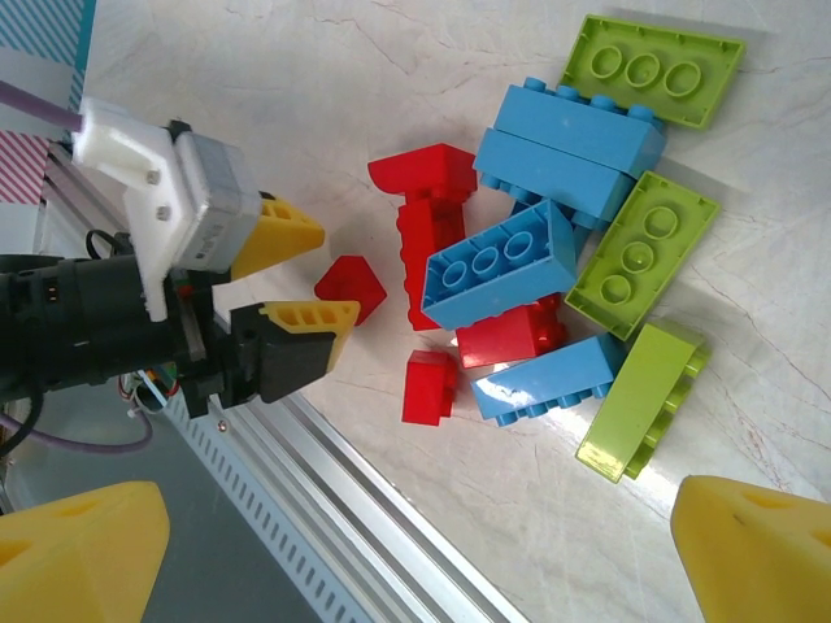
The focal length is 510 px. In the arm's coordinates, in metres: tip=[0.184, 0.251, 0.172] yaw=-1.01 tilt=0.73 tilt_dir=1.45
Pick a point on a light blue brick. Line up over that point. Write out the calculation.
Light blue brick: at (521, 260)
Going straight down, the gripper lands at: (609, 393)
Gap right in the image ≈ -0.028 m
Gap up in the image ≈ 0.053 m
Image right, in the arm's axes = (cos(yaw), sin(yaw)) = (cos(-1.01), sin(-1.01)) = (0.532, -0.847)
Image up, in the arm's axes = (-sin(yaw), cos(yaw)) = (0.847, 0.532)
Move = gap right · image right + gap up · image up = -0.028 · (0.532, -0.847) + 0.053 · (0.847, 0.532) = (0.030, 0.052) m
New position = tip + move = (0.184, 0.251) + (0.030, 0.052) = (0.214, 0.303) m
Length of the move = √(0.030² + 0.052²) = 0.060 m
Lined up to begin with (within 0.02 m)? 0.060 ≥ 0.02, so no
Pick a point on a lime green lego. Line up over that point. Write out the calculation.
Lime green lego: at (673, 72)
Going straight down, the gripper lands at: (609, 393)
Gap right in the image ≈ 0.021 m
Gap up in the image ≈ 0.126 m
Image right, in the arm's axes = (cos(yaw), sin(yaw)) = (cos(-1.01), sin(-1.01)) = (0.532, -0.847)
Image up, in the arm's axes = (-sin(yaw), cos(yaw)) = (0.847, 0.532)
Move = gap right · image right + gap up · image up = 0.021 · (0.532, -0.847) + 0.126 · (0.847, 0.532) = (0.118, 0.049) m
New position = tip + move = (0.184, 0.251) + (0.118, 0.049) = (0.302, 0.300) m
Length of the move = √(0.118² + 0.049²) = 0.128 m
Lined up to begin with (within 0.02 m)? 0.128 ≥ 0.02, so no
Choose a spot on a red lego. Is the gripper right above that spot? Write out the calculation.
Red lego: at (351, 279)
Going straight down, the gripper lands at: (609, 393)
Gap right in the image ≈ -0.146 m
Gap up in the image ≈ 0.050 m
Image right, in the arm's axes = (cos(yaw), sin(yaw)) = (cos(-1.01), sin(-1.01)) = (0.532, -0.847)
Image up, in the arm's axes = (-sin(yaw), cos(yaw)) = (0.847, 0.532)
Move = gap right · image right + gap up · image up = -0.146 · (0.532, -0.847) + 0.050 · (0.847, 0.532) = (-0.035, 0.150) m
New position = tip + move = (0.184, 0.251) + (-0.035, 0.150) = (0.149, 0.401) m
Length of the move = √((-0.035)² + 0.150²) = 0.154 m
Lined up (within 0.02 m)? 0.154 ≥ 0.02, so no
